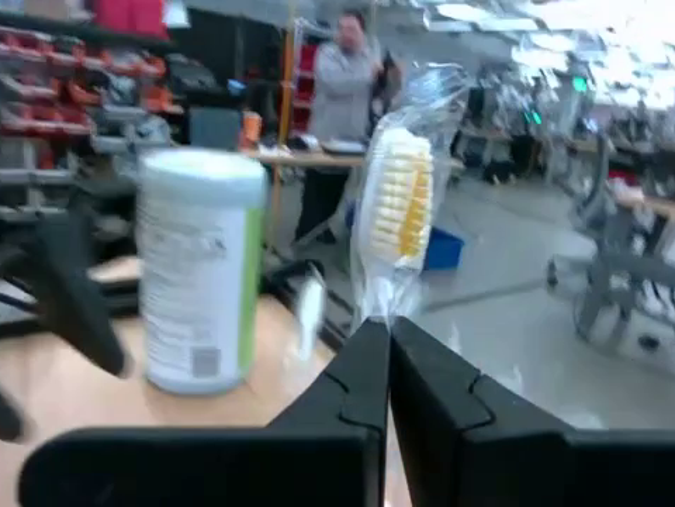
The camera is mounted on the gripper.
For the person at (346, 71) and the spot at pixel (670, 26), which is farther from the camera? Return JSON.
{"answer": "spot at pixel (670, 26)"}
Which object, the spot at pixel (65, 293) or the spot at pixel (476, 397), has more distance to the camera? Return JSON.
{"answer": "spot at pixel (65, 293)"}
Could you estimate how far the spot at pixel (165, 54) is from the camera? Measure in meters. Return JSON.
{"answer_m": 2.00}
